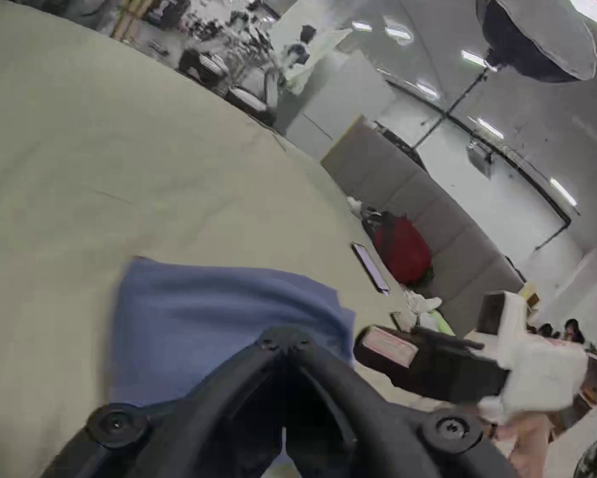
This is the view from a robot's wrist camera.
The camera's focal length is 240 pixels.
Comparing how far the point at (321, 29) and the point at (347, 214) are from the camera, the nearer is the point at (347, 214).
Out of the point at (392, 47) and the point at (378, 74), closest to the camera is the point at (378, 74).
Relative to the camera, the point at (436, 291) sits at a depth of 0.82 m.
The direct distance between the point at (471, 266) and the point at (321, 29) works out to 5.86 m.
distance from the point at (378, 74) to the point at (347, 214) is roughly 3.01 m
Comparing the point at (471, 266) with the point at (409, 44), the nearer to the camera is the point at (471, 266).
